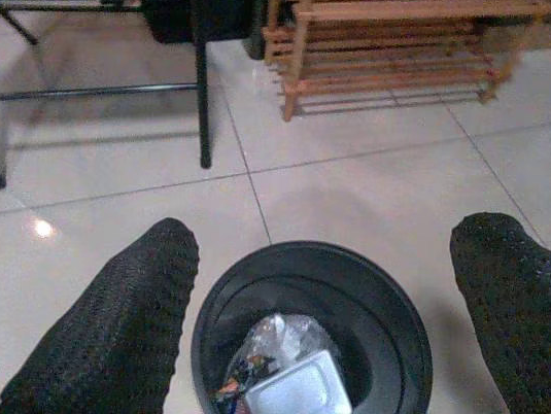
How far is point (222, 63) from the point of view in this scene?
1.03 meters

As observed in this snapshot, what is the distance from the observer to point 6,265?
698mm

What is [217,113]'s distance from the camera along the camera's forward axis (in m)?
0.93

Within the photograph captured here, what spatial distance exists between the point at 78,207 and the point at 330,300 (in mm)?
491

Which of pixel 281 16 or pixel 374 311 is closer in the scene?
pixel 374 311

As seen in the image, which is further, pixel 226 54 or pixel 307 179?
pixel 226 54

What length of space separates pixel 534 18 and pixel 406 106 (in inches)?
12.41

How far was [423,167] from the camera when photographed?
907 millimetres

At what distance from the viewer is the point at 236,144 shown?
891mm

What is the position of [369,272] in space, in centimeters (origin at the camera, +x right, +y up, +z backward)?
(11.0, -7.7, -48.7)

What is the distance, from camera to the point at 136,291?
7.0cm

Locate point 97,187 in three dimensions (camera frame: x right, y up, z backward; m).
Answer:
(-0.337, 0.036, -0.799)

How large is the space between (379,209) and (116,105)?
600 millimetres

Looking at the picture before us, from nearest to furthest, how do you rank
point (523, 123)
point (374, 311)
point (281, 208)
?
point (374, 311) → point (281, 208) → point (523, 123)

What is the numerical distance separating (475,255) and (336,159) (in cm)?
82.1

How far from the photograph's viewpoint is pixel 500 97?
3.483 feet

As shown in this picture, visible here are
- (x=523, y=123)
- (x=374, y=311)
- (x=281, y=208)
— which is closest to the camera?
(x=374, y=311)

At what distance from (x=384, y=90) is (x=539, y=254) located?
1024 mm

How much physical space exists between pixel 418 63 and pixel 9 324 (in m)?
1.03

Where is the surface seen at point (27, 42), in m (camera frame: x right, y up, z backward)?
(-0.576, 0.382, -0.984)

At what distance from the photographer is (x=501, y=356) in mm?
78

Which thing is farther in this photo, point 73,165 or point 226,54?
point 226,54

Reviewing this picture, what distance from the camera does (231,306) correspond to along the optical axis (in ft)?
1.72
